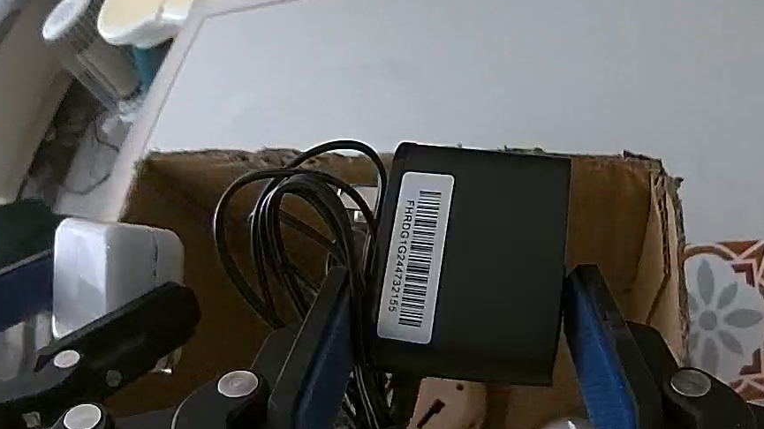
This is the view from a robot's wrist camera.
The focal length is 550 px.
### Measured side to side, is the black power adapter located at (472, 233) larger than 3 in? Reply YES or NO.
NO

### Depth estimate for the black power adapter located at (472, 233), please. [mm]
114

